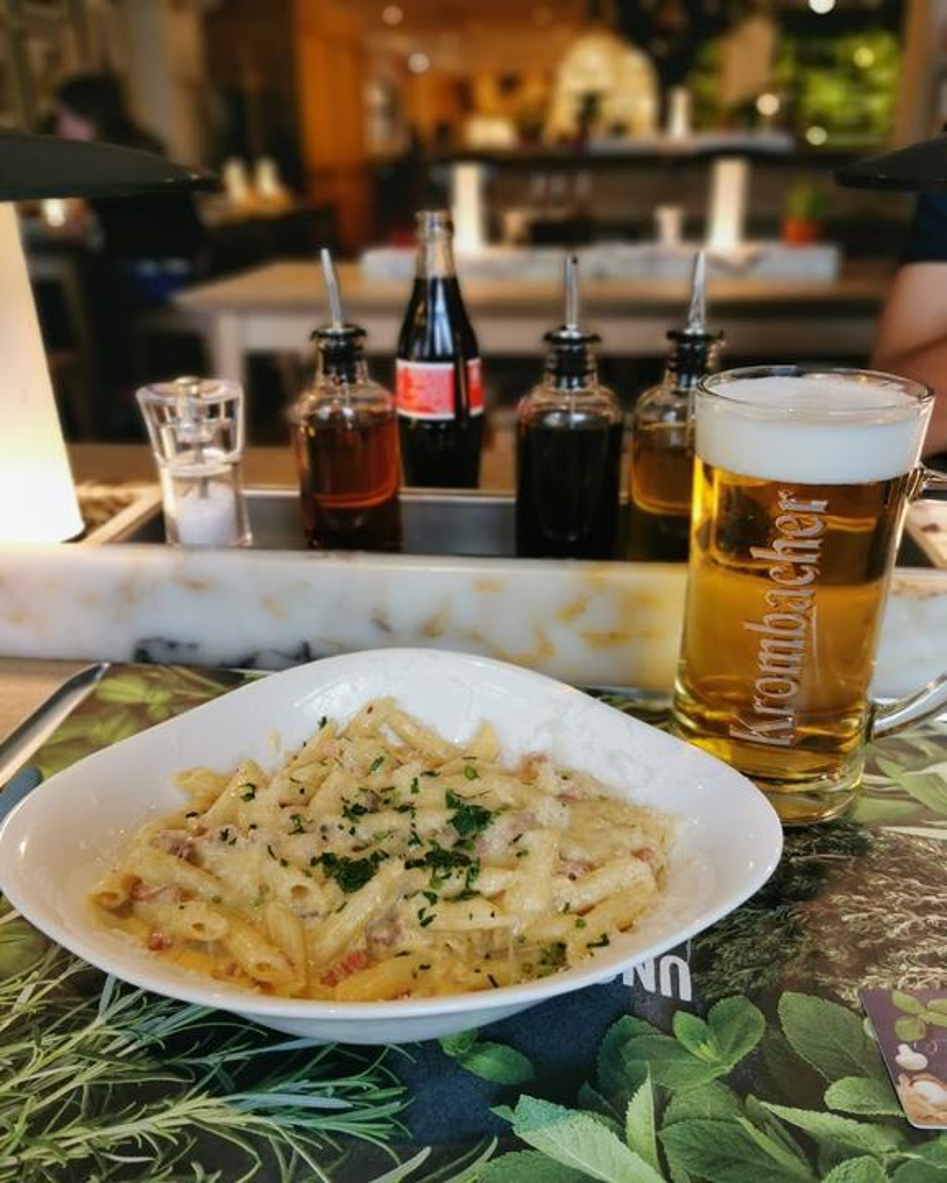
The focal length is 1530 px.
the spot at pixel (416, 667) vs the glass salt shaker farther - the glass salt shaker
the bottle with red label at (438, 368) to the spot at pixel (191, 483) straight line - 17.4cm
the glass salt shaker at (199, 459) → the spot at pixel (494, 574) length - 20.0cm
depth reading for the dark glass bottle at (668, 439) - 89.4cm
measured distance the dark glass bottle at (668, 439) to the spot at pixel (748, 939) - 32.0cm
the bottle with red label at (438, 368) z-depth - 96.9cm
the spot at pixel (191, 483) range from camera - 91.2cm
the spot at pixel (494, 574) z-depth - 84.4cm
